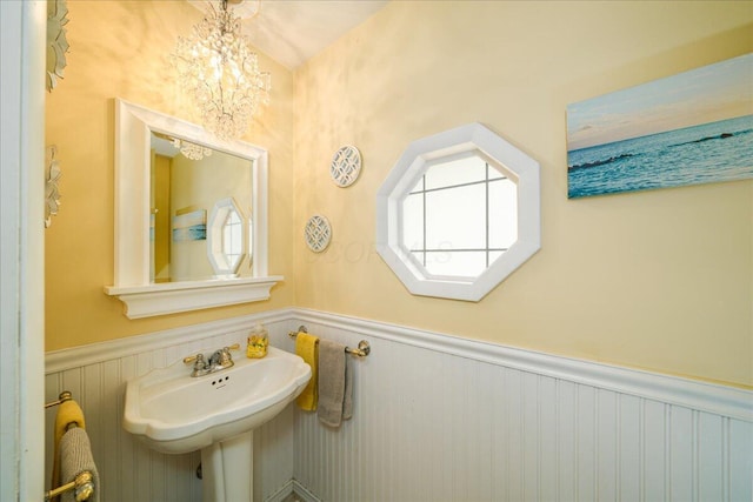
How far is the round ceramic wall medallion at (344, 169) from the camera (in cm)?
137.3
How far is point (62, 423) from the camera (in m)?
0.720
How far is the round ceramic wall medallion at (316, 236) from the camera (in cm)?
150.3
